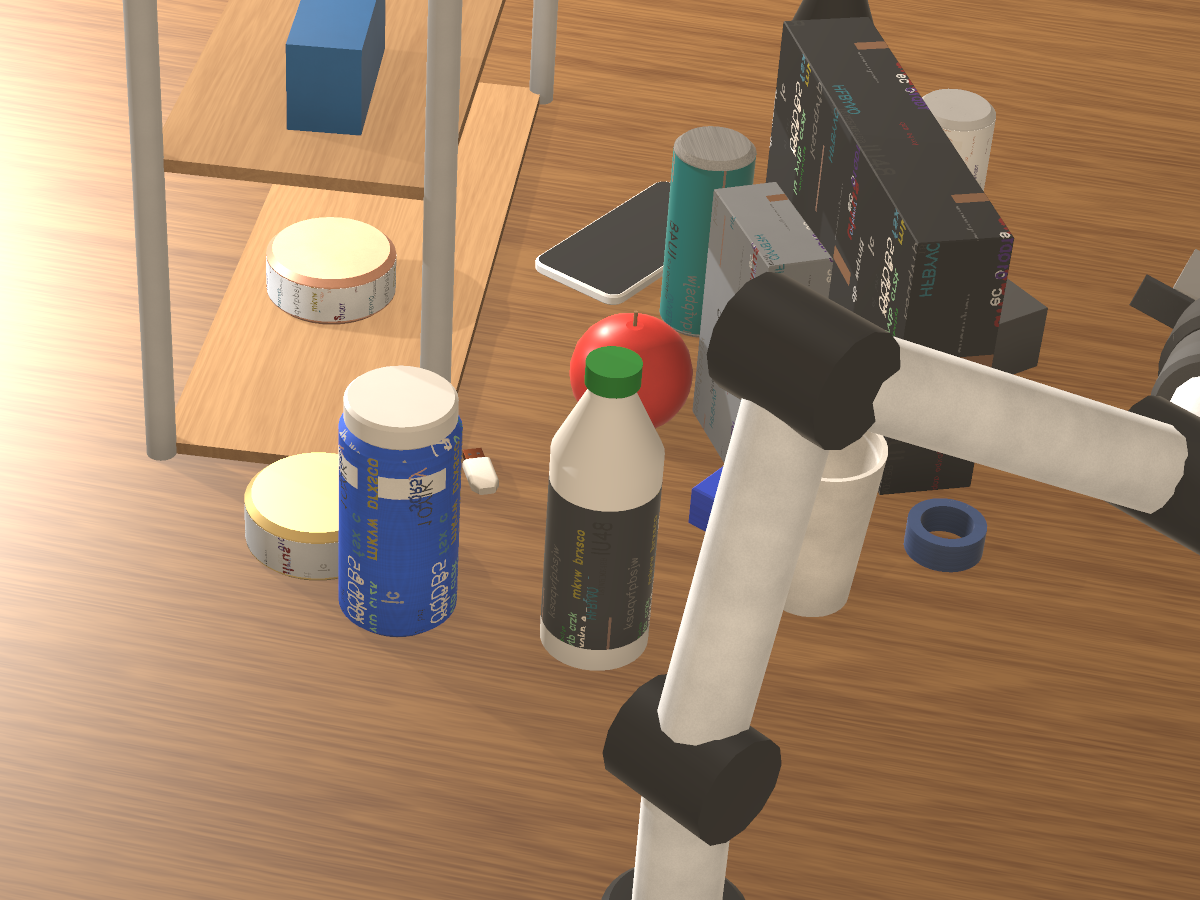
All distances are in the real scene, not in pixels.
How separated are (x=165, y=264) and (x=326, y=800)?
0.34 meters

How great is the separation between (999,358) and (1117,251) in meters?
0.20

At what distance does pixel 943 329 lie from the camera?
5.051ft

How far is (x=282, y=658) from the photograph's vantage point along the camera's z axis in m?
1.45

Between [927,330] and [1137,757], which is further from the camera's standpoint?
[927,330]

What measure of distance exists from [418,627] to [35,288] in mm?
438

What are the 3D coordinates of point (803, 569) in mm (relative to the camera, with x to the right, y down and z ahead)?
(115, 68, 1483)

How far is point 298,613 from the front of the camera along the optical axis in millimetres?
1482

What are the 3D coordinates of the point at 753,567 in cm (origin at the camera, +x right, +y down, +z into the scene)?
(6.7, 5.1, 113.8)

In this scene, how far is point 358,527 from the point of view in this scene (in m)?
1.43

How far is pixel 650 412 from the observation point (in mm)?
1608

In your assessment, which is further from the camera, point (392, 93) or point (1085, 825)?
point (392, 93)

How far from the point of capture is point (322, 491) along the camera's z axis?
59.75 inches

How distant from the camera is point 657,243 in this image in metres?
1.81

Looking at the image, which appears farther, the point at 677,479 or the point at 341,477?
the point at 677,479

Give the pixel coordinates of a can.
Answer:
[690, 216]

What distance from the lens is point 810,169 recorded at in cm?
168.7

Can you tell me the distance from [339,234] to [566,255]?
16.2cm
